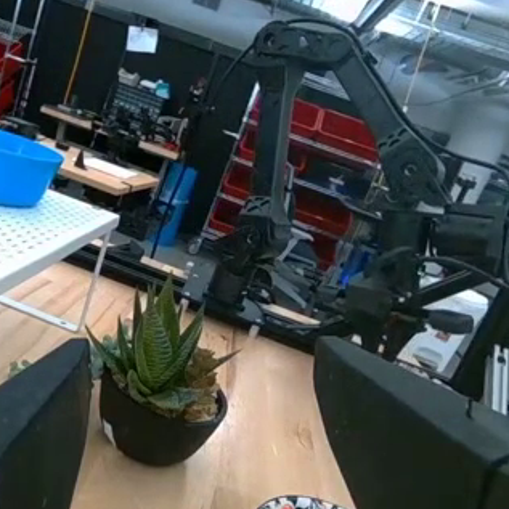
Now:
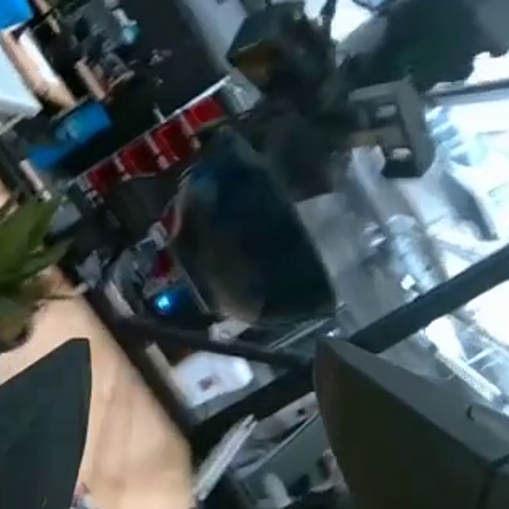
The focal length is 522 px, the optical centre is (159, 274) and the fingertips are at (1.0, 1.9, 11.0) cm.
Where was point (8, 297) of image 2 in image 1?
[182, 386]
